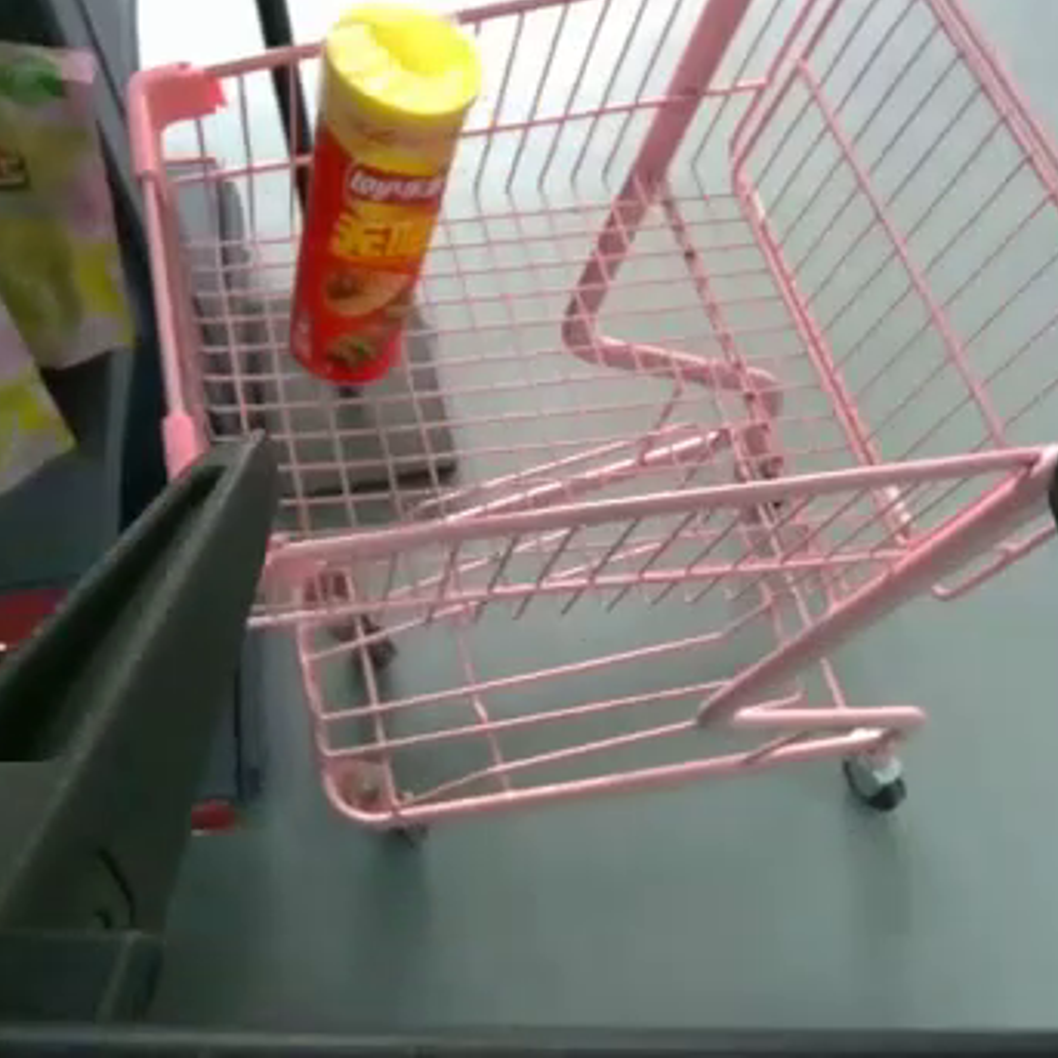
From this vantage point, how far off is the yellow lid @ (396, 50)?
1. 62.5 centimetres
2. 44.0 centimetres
2.
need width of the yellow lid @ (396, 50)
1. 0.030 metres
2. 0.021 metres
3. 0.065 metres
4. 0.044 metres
3.
